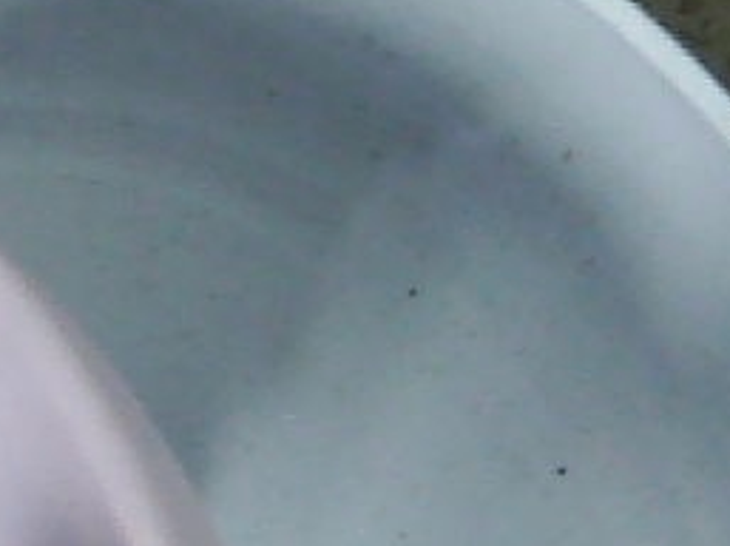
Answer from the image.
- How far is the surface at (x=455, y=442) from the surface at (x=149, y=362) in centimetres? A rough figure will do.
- 4cm.
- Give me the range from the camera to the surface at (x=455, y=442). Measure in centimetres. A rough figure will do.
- 16cm.
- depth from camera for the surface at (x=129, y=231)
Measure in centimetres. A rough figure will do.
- 17cm.
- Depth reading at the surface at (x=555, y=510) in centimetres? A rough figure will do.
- 15cm.
